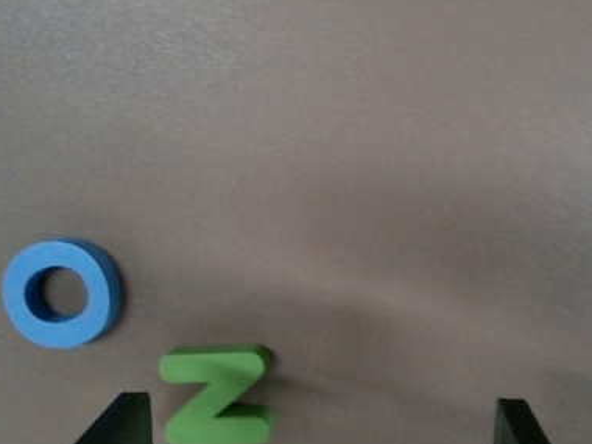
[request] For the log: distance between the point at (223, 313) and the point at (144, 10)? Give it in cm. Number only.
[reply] 9.3
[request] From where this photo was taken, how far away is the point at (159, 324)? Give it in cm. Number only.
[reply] 19.3
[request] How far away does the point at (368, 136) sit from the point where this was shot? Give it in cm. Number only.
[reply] 17.7
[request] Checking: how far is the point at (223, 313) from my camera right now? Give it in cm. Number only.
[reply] 19.0
